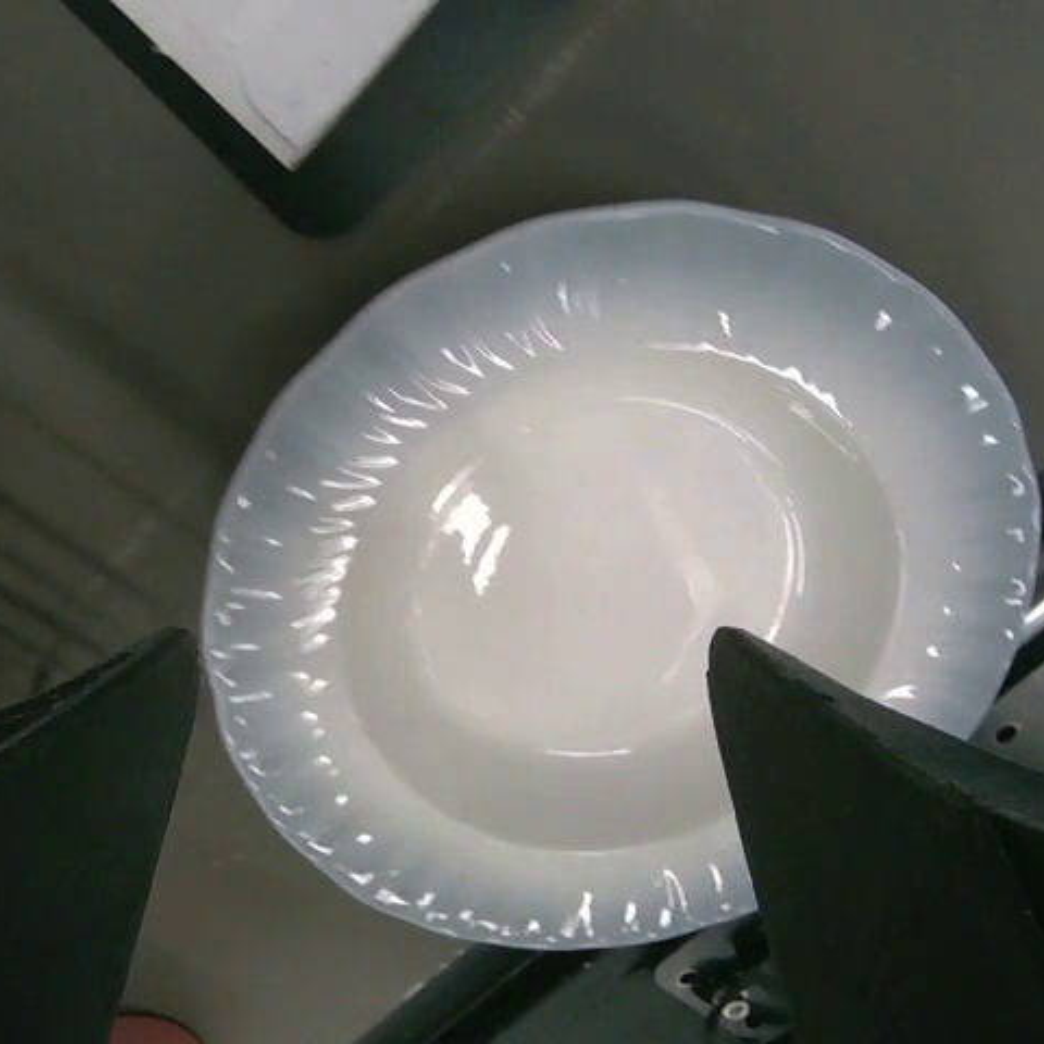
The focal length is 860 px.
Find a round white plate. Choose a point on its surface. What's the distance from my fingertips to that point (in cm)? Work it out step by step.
Where the fingertips would meet: at (452, 645), depth: about 14.9 cm
Round white plate: at (620, 433), depth: about 22.5 cm
Forward = object depth - fingertip depth = 22.5 - 14.9 = 7.6 cm
Right of the fingertips: about 4.2 cm
Down from the fingertips: about -4.5 cm
Distance = sqrt(forward^2 + right^2 + down^2) = sqrt(7.6^2 + 4.2^2 + (-4.5)^2) = 9.8 cm
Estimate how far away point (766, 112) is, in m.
0.202
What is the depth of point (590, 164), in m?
0.203
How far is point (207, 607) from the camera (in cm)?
19.5
